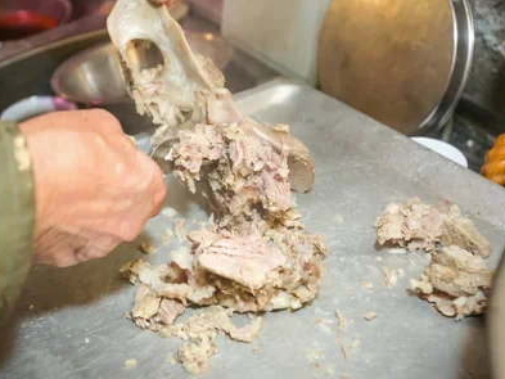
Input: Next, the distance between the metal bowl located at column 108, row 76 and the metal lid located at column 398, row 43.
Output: 44.2 cm
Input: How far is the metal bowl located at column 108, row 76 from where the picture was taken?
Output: 135.5 cm
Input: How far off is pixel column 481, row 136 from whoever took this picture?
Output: 115.3 cm
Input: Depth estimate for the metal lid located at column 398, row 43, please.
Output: 113.1 cm
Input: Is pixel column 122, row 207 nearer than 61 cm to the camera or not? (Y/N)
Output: N
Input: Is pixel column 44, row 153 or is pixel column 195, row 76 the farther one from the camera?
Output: pixel column 195, row 76
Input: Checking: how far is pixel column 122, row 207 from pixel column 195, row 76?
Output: 21.7 cm
